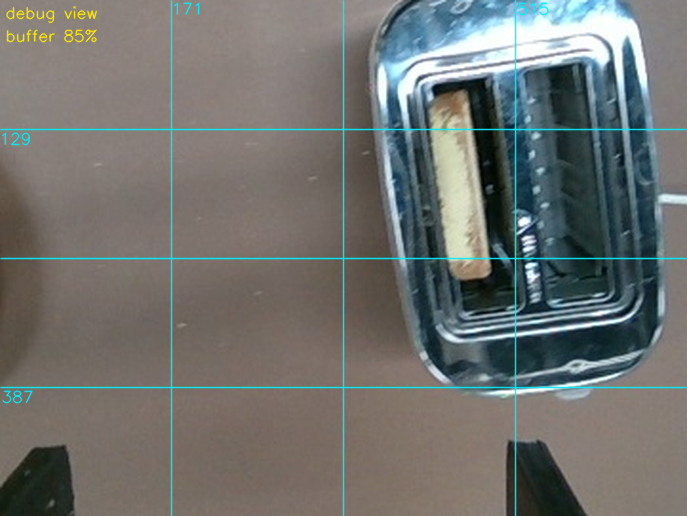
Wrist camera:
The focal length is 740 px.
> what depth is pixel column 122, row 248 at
Roughly 63.1 cm.
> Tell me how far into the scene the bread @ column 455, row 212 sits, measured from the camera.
Roughly 43.0 cm.
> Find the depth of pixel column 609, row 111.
Roughly 40.8 cm.
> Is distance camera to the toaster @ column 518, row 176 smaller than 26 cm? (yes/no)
No.
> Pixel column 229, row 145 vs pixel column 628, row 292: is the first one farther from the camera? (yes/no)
Yes.
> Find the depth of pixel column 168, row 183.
Roughly 61.4 cm.
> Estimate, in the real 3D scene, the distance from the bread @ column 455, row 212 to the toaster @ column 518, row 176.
Roughly 4.1 cm.
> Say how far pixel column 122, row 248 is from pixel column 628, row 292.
Roughly 40.7 cm.
